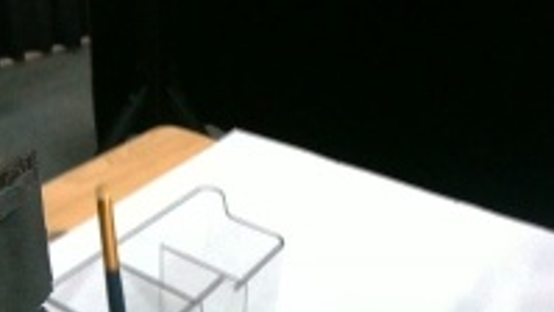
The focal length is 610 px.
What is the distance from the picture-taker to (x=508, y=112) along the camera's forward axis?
1.28 metres

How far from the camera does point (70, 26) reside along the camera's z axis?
2.69 m

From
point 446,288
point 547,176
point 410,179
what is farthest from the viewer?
point 410,179

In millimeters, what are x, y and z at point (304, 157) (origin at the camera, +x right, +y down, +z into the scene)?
(29, 1, 637)

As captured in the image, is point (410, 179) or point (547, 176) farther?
point (410, 179)

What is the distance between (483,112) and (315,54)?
0.41 meters

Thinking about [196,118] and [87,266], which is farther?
[196,118]

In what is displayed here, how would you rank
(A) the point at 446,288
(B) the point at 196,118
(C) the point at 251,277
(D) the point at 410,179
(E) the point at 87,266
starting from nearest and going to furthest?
(E) the point at 87,266 → (C) the point at 251,277 → (A) the point at 446,288 → (D) the point at 410,179 → (B) the point at 196,118

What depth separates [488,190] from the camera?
135.9 centimetres

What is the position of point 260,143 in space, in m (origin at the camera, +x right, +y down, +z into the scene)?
(-0.018, -0.014, 0.660)

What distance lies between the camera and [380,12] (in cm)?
133.8

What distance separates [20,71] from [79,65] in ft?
0.77

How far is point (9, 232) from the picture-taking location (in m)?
0.08

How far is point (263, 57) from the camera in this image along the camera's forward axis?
154.0 centimetres

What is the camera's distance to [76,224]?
531 millimetres

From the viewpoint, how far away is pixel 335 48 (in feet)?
4.68

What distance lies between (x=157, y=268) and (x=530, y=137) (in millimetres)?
1110

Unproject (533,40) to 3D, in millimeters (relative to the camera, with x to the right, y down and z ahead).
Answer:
(511, -230, 1199)

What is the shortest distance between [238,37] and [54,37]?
1403 millimetres

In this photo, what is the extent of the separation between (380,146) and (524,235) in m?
0.93

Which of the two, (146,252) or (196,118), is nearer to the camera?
(146,252)

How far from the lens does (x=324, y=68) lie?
4.797 feet

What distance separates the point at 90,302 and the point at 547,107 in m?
1.15
